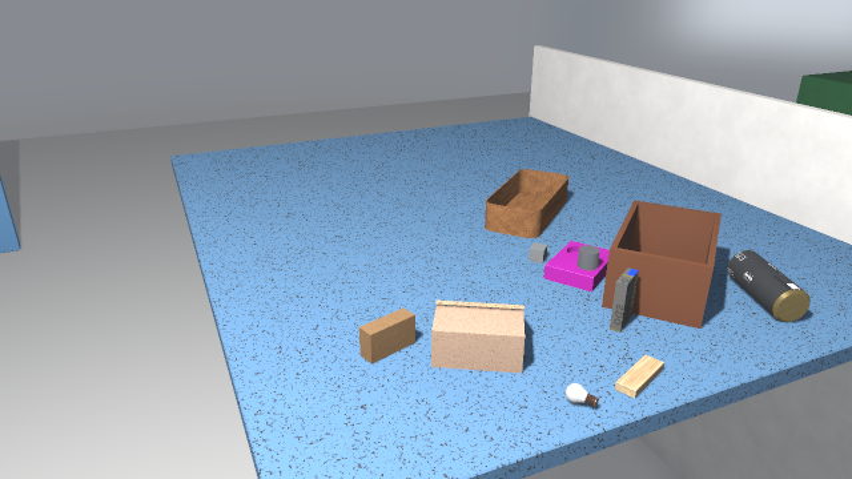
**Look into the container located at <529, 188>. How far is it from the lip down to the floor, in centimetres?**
5.2

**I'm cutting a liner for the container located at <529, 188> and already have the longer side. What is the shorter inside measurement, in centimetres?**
10.3

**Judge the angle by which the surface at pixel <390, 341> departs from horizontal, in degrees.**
90

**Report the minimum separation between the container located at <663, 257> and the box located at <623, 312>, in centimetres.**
0.9

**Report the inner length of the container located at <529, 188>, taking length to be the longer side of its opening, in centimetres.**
22.4

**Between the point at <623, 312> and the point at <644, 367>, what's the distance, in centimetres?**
10.0

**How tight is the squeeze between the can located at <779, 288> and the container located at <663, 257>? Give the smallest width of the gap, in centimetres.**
2.4

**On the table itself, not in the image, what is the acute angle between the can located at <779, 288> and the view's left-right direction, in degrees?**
86

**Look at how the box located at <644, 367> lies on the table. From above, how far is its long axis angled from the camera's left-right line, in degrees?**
47

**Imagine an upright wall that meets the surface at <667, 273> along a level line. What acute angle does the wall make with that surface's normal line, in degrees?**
90

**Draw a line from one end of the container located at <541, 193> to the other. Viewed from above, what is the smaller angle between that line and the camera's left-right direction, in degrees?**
64

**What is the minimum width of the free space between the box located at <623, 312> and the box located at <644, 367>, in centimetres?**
6.8

